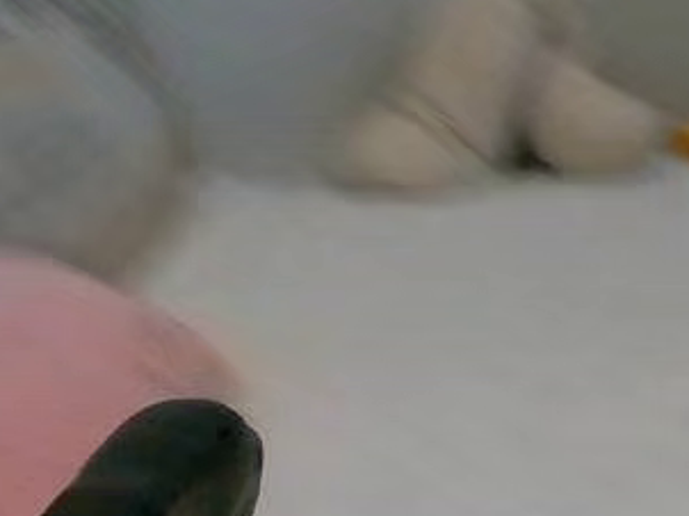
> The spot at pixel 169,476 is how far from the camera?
Around 8.3 cm.
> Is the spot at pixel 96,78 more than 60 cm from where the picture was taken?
Yes.
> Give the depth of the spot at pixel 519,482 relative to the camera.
Around 51.0 cm.
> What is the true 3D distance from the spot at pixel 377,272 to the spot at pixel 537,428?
Around 36.9 cm.
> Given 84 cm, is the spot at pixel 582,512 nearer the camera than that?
Yes.
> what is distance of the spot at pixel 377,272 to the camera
Around 92.2 cm.
